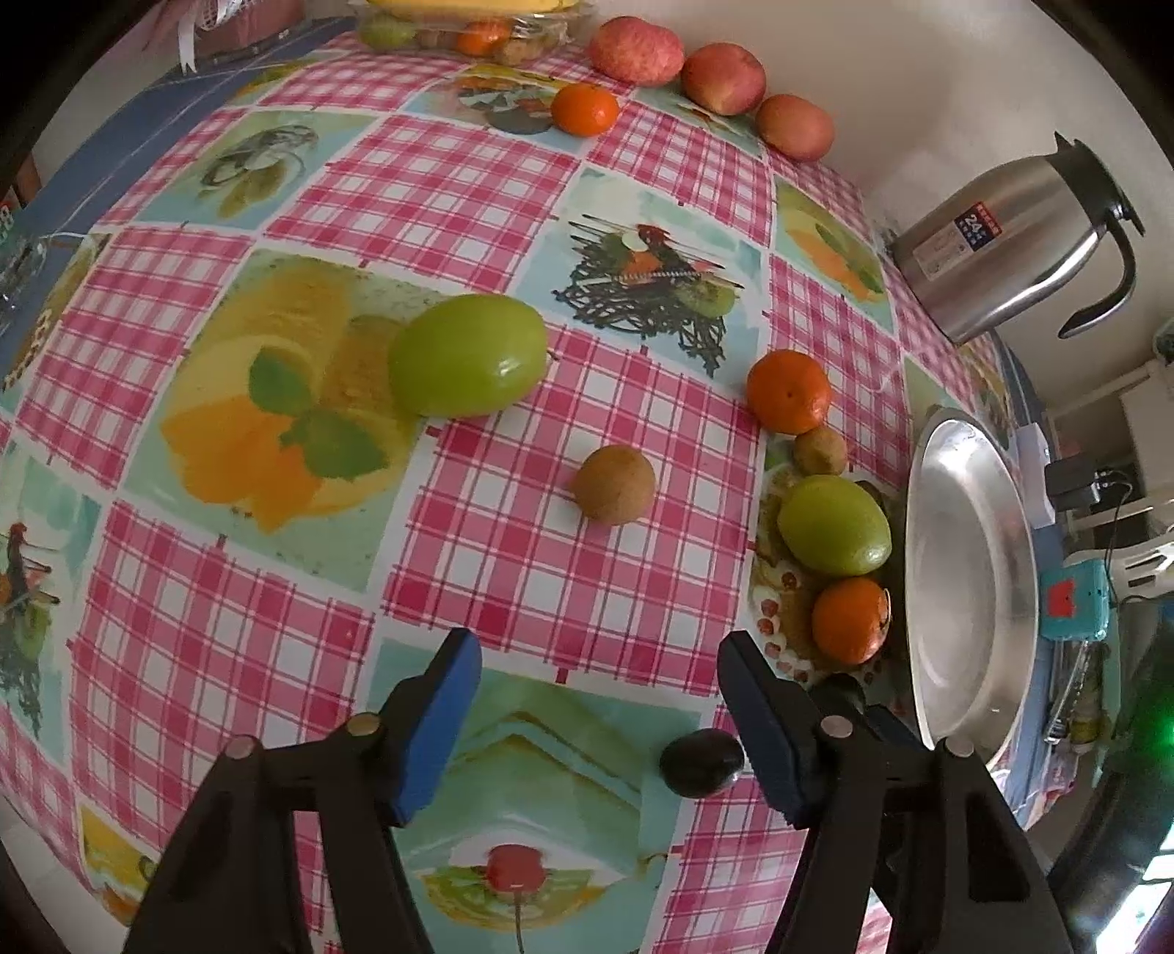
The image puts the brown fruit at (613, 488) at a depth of 14 cm.
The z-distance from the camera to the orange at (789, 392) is 16 cm.
